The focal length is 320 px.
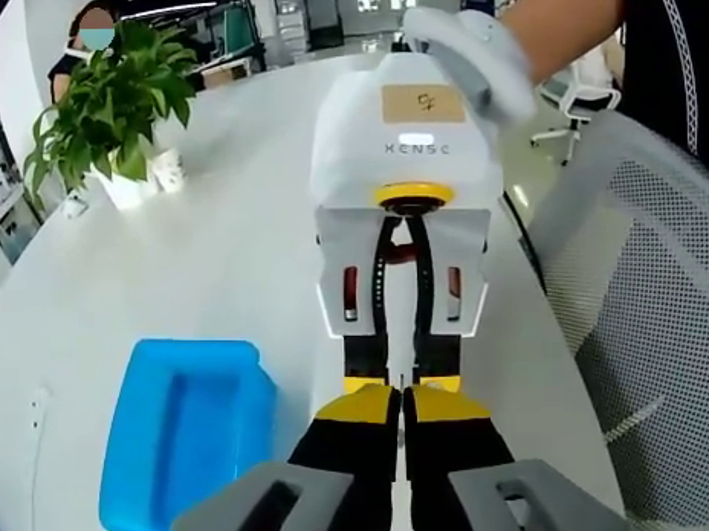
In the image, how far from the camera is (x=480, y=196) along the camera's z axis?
0.323ft

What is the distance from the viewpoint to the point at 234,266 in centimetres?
34.8

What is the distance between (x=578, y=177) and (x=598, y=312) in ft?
0.408

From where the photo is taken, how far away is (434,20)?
84 millimetres

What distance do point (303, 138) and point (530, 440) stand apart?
586 millimetres

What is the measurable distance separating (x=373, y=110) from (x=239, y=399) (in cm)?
18.1

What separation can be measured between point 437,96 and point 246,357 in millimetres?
193

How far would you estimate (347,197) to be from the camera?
0.344 feet

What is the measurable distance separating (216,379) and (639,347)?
1.121 ft

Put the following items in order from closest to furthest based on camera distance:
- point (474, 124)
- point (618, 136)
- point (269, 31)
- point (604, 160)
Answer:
point (474, 124) < point (618, 136) < point (604, 160) < point (269, 31)

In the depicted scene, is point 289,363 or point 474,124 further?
point 289,363

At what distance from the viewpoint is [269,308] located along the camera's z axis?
296mm

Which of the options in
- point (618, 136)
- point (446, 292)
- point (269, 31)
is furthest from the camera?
point (269, 31)

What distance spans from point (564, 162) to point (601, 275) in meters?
1.960

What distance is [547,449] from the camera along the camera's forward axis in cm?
16.2

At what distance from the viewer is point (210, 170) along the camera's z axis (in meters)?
0.556

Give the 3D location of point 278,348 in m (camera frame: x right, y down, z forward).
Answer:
(-0.065, 0.070, 0.263)

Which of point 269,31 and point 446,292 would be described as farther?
point 269,31

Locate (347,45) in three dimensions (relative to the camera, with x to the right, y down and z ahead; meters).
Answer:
(-0.235, -3.633, 4.472)

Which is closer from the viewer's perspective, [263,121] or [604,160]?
[604,160]

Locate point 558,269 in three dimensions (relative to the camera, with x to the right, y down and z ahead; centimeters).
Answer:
(19.6, 0.7, 26.9)

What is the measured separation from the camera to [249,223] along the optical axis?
1.318 feet

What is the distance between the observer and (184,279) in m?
0.346
